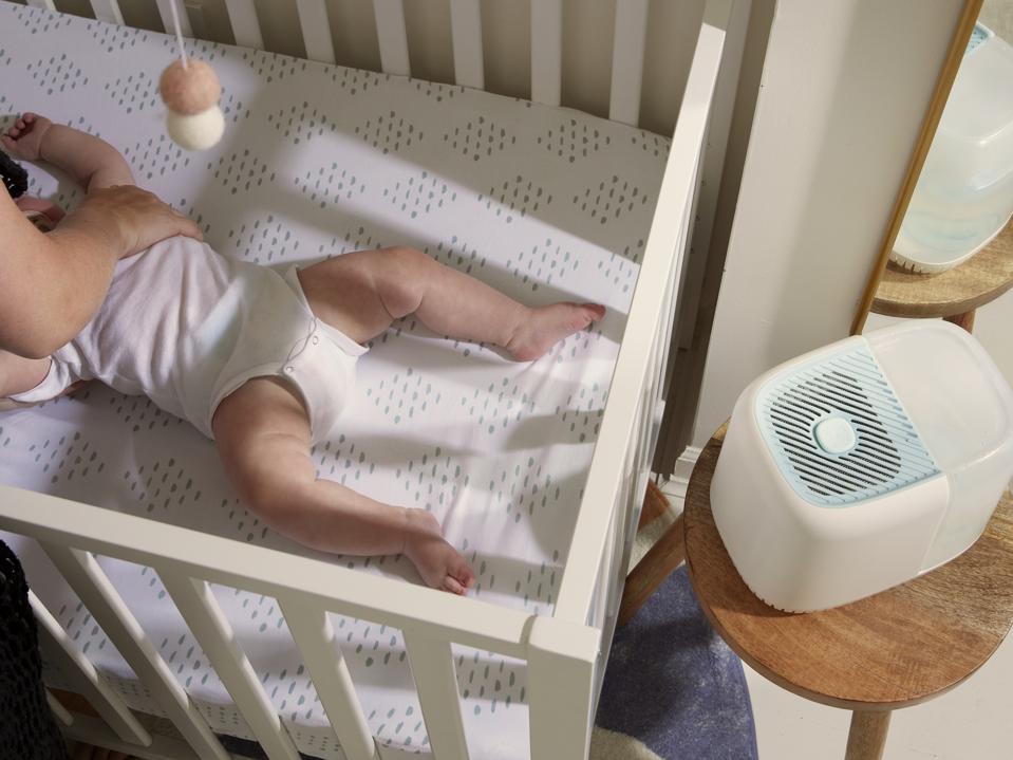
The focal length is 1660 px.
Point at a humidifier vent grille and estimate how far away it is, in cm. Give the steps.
Pixel: (849, 410)
Edges: (767, 383), (919, 480)
Apparent size = sqrt((919 - 767)^2 + (480 - 383)^2) = 180 px
Actual size ≈ 15.0 cm
Distance = focal length * actual size / apparent size = 1660 * 15.0 / 180 = 138.3 cm
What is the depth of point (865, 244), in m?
1.451
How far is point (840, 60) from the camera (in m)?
1.318
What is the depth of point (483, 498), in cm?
149.3
